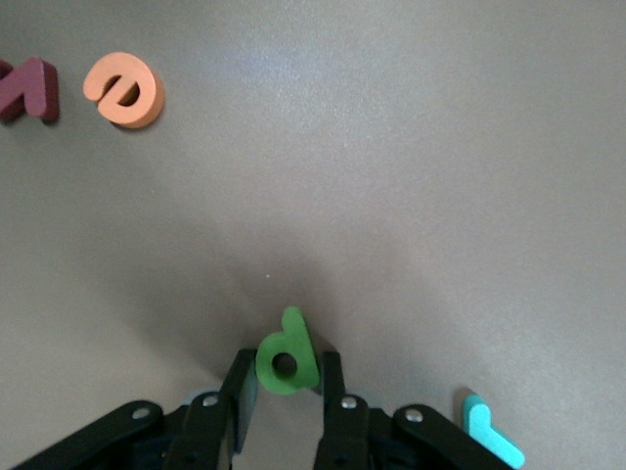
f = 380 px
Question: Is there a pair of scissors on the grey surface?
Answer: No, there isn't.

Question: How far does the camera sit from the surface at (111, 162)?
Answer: 5.9 in.

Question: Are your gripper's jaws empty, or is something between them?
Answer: A green letter is between them.

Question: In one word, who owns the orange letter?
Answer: Unknown

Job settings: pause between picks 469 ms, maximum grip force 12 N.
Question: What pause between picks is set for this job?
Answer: 469 ms

